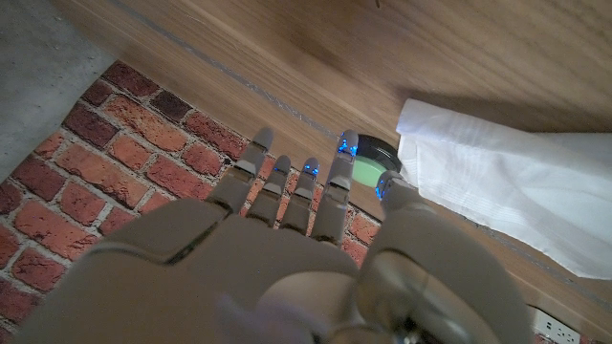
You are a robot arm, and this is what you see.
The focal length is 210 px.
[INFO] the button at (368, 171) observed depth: 29 centimeters
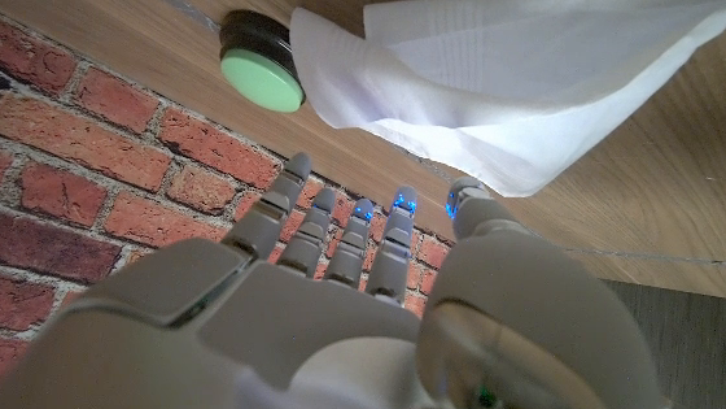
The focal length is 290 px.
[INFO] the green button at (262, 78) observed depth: 24 centimeters
